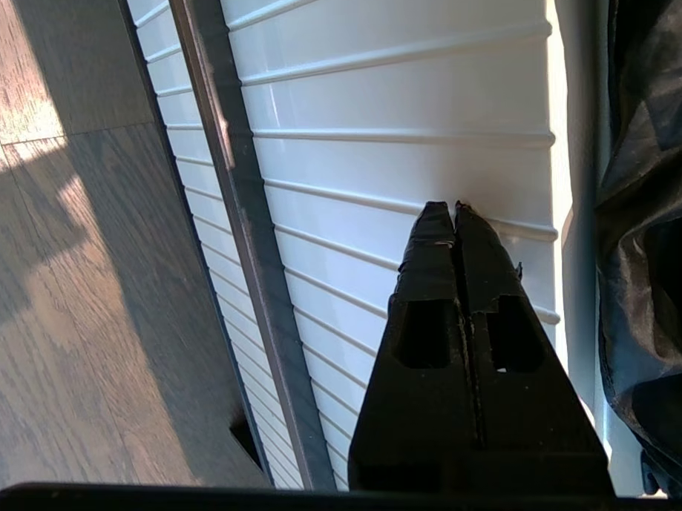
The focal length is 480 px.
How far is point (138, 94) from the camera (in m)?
0.41
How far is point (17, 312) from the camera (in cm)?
38.3
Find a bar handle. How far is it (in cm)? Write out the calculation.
Position in the image: (225, 162)
Endpoints: (234, 237), (274, 227)
Span in the image = √((274 − 234)² + (237 − 227)²) = 41 px
True span ≈ 2.0 cm
Distance from the camera = focal length × true span / span in the image = 480 × 2.0 / 41 = 23.4 cm
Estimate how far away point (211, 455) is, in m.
0.52
